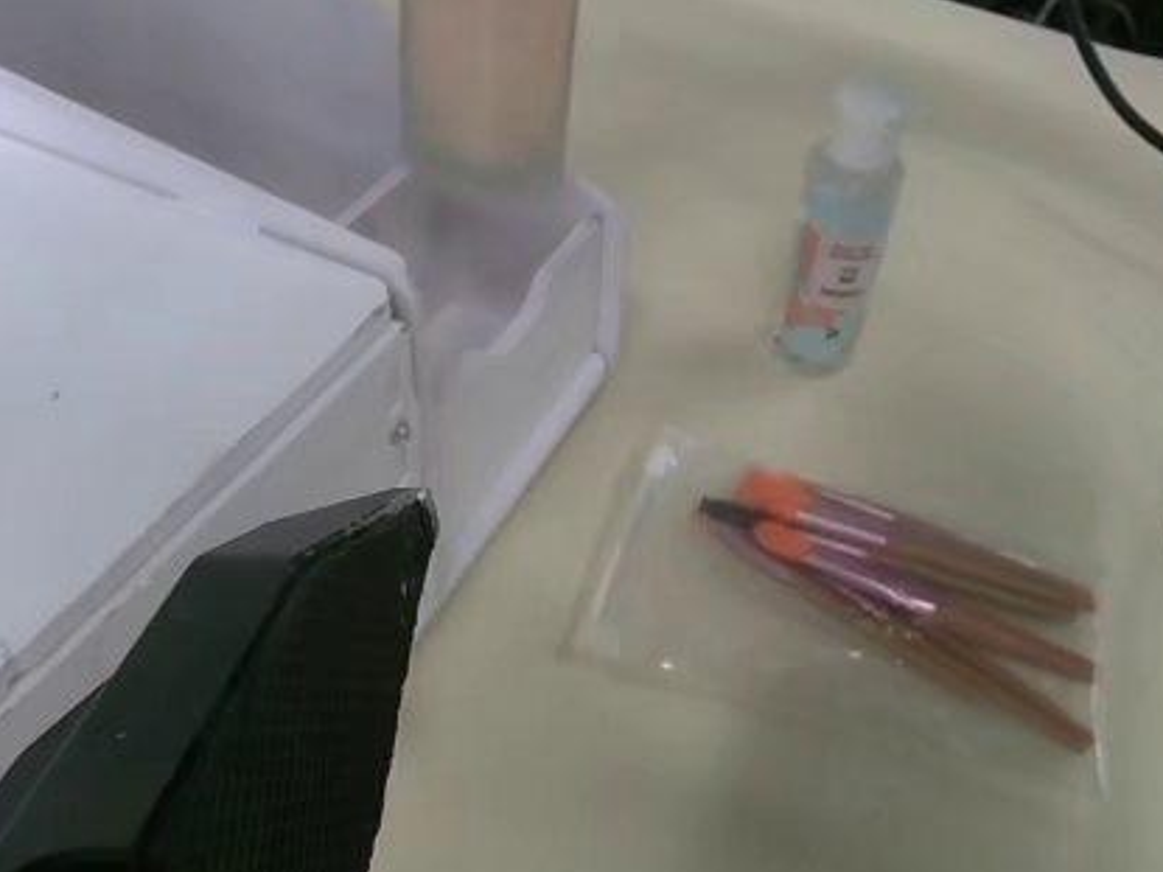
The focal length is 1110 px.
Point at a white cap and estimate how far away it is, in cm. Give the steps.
Location: (867, 107)
Endpoints: (867, 82), (867, 169)
Size in the image = 169 - 82 = 87 px
Real size ≈ 2.7 cm
Distance from the camera = focal length · real size / size in the image = 1110 · 2.7 / 87 = 34.4 cm
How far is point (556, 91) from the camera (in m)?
0.30
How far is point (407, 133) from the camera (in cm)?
30.4
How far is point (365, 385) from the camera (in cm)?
22.0
